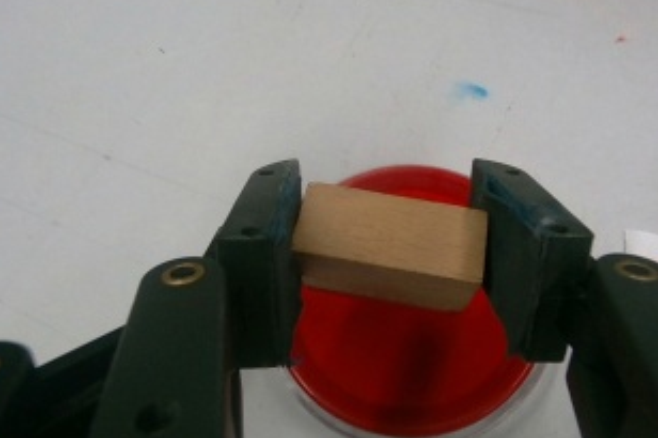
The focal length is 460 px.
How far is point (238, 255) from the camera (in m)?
0.072
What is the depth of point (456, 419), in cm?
11.1
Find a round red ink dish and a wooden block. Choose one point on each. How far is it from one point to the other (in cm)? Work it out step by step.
Round red ink dish: pixel (409, 379), depth: about 11.7 cm
Wooden block: pixel (387, 246), depth: about 8.7 cm
Difference across the image: about 3.6 cm
Depth difference = 11.7 - 8.7 = 3.0 cm
Straight-line distance = sqrt(difference across the image^2 + depth difference^2) = sqrt(3.6^2 + 3.0^2) = 4.7 cm
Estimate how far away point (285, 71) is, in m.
0.182
